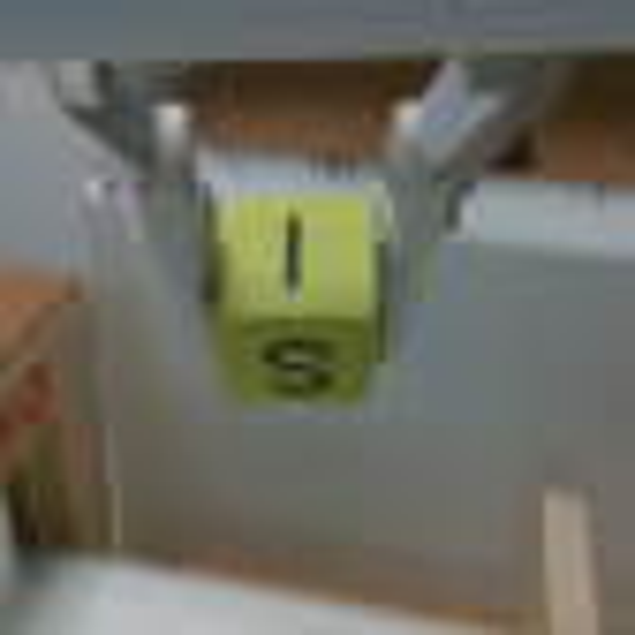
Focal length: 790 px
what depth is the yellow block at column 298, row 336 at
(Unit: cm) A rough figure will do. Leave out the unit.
19
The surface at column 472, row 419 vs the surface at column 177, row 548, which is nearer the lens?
surface at column 472, row 419
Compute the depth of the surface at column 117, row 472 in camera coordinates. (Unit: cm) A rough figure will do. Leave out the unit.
43
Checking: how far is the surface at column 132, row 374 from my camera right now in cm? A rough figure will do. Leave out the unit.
39
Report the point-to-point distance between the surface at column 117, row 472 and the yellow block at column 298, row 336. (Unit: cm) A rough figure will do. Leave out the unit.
28
